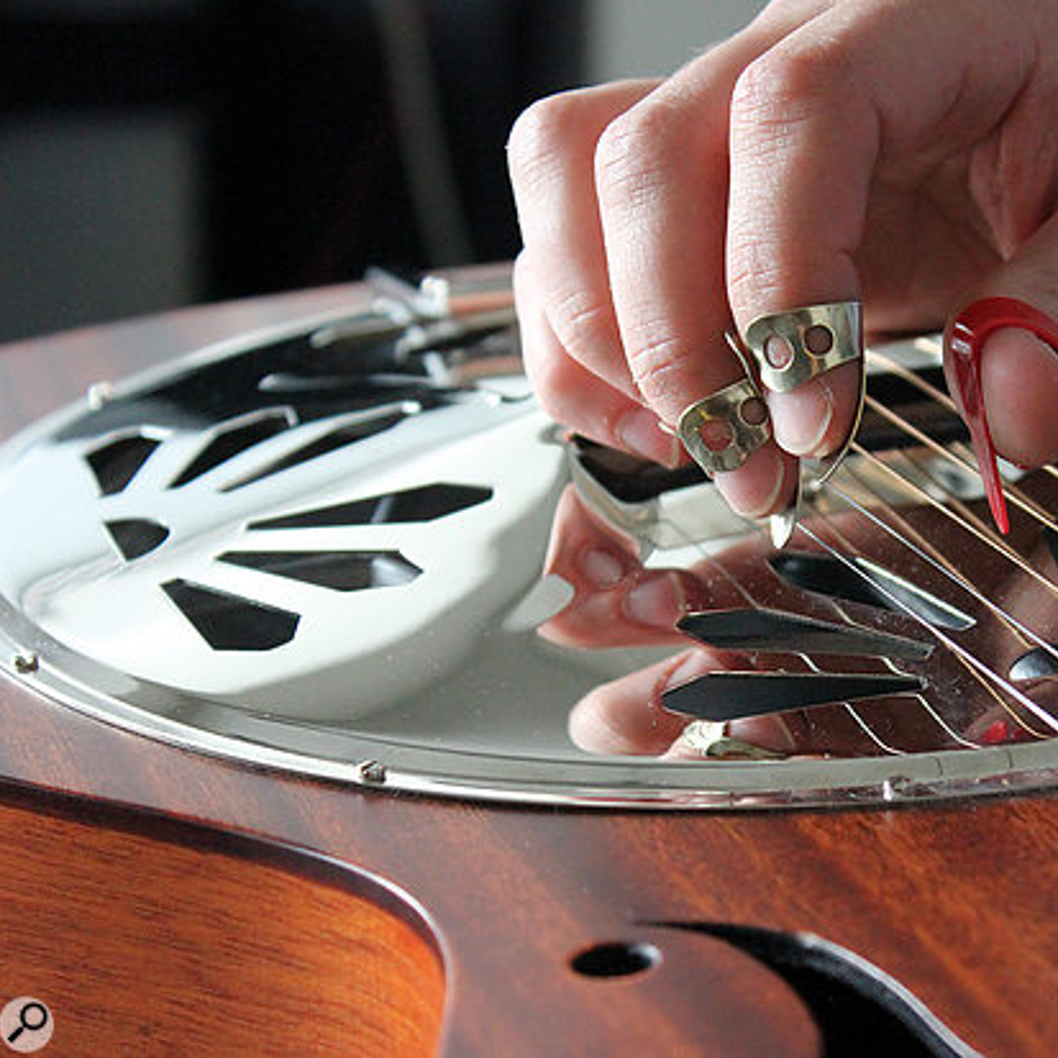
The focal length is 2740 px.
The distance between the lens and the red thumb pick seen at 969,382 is 41.7 centimetres.
